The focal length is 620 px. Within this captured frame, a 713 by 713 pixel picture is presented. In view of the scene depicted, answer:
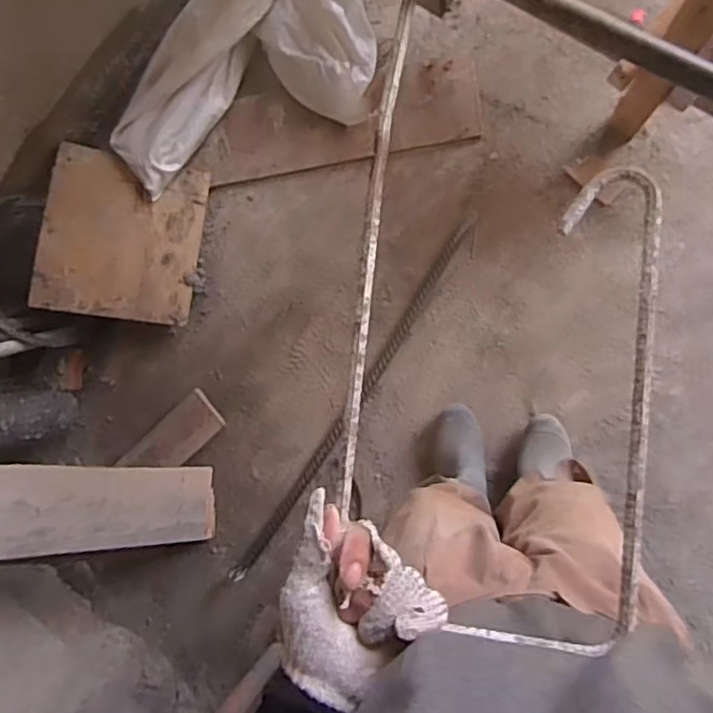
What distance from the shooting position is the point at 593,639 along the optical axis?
1.454 ft

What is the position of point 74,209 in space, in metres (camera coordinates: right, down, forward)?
(-0.632, -0.331, 1.404)

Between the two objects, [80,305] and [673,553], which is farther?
[80,305]

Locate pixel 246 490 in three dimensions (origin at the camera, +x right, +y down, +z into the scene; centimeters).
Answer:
(-25.3, 30.8, 144.9)

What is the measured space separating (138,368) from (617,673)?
4.349 feet

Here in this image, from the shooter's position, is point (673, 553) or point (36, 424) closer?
point (673, 553)

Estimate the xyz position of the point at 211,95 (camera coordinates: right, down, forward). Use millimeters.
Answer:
(-338, -609, 1442)

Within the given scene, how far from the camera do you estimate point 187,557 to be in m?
1.482

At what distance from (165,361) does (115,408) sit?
0.547 ft

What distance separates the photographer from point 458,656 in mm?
365

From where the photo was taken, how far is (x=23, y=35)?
1164mm

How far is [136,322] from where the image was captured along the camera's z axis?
1.454 m

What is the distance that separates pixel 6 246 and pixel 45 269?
0.087 meters

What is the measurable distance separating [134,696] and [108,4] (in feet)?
4.680

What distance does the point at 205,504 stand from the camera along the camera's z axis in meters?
1.440

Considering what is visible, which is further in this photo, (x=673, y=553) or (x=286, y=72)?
(x=286, y=72)

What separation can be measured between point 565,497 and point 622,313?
0.657 metres

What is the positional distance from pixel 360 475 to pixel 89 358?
705 mm

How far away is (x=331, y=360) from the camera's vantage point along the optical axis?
144.4 centimetres

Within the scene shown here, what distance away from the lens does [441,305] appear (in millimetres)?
1398

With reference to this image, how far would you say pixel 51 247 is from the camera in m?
1.396
